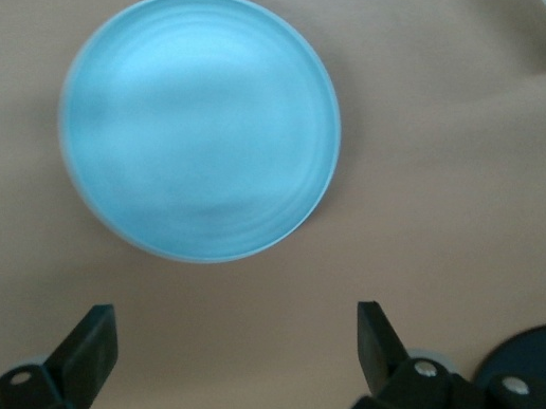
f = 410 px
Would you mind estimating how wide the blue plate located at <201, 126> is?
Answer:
About 0.205 meters
